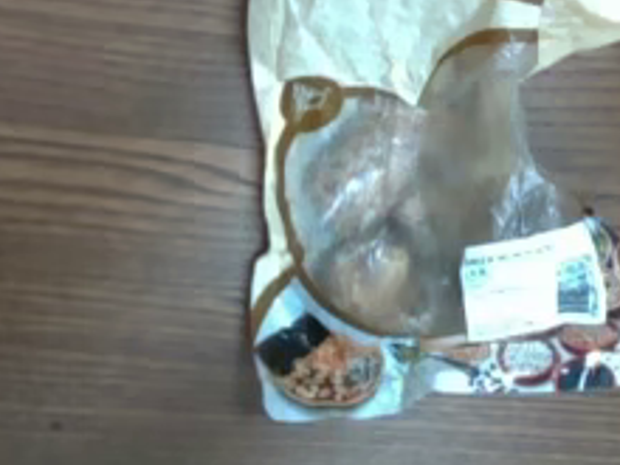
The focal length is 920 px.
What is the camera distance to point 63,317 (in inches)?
13.41

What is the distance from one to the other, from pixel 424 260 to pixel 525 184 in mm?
45

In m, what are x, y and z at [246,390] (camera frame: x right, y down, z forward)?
(-0.022, 0.058, 0.345)

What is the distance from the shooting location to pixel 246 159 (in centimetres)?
34.6

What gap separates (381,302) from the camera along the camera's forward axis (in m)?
0.316

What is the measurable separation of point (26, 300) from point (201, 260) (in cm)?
6.0

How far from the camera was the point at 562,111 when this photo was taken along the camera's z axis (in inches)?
13.99

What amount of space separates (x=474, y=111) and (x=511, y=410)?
0.395 ft

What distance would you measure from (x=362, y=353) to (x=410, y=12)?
116mm

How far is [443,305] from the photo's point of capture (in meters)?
0.312

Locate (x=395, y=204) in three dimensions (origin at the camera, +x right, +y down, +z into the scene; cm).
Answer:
(3.1, -1.0, 32.3)

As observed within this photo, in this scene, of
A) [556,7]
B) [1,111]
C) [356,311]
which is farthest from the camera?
[1,111]

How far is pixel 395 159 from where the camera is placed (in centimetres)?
32.2

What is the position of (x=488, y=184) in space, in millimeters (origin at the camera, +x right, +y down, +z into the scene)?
(63, -17, 314)

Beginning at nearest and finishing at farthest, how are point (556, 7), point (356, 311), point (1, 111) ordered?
point (556, 7), point (356, 311), point (1, 111)

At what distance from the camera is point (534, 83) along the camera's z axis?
0.354 metres

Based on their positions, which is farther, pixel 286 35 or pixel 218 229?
pixel 218 229

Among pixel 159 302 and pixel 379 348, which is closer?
pixel 379 348

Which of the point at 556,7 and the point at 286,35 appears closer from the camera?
the point at 556,7

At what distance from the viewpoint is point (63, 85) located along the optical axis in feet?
1.118

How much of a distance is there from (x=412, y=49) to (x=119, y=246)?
12.6cm

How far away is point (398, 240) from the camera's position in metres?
0.323

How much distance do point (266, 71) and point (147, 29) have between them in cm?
4.6
